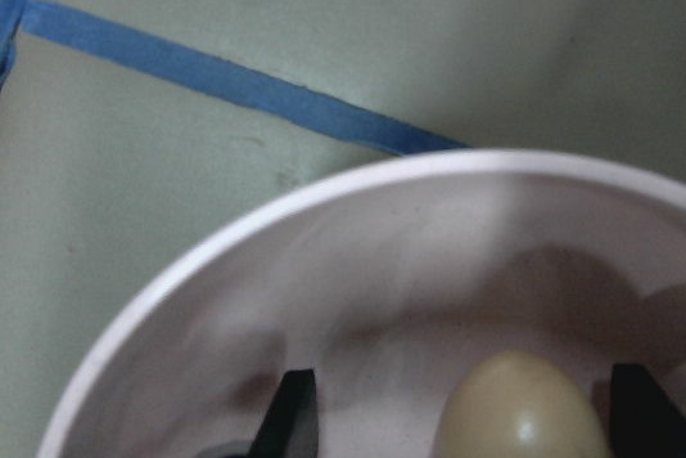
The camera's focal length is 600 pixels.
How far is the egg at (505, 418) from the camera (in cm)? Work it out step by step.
Real span ≈ 3.6 cm
Edges: (441, 418), (598, 418)
Apparent span = 598 - 441 = 157 px
Distance from the camera = focal length · real span / apparent span = 600 · 3.6 / 157 = 13.8 cm
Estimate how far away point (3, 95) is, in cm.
15.6
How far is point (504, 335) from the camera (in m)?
0.15
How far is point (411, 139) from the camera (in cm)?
15.7
